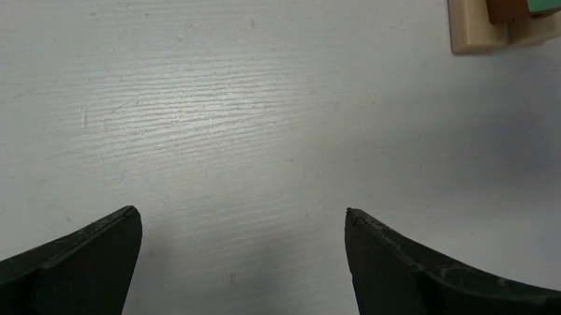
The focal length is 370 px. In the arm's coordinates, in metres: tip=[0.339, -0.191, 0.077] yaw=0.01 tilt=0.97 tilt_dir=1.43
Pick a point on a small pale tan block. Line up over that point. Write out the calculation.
Small pale tan block: at (474, 35)
Spot straight below the gripper: (221, 211)
Offset right in the image: about 0.158 m
Offset up in the image: about 0.111 m
Image right, in the arm's axes = (cos(yaw), sin(yaw)) = (cos(0.01), sin(0.01)) = (1.000, 0.010)
Image up, in the arm's axes = (-sin(yaw), cos(yaw)) = (-0.010, 1.000)
Move = offset right * image right + offset up * image up = 0.158 * (1.000, 0.010) + 0.111 * (-0.010, 1.000) = (0.157, 0.113) m
New position = tip + move = (0.339, -0.191) + (0.157, 0.113) = (0.496, -0.078) m
Distance to move = sqrt(0.157^2 + 0.113^2) = 0.193 m
Lined up before moving (within 0.02 m)? 0.193 >= 0.02, so no
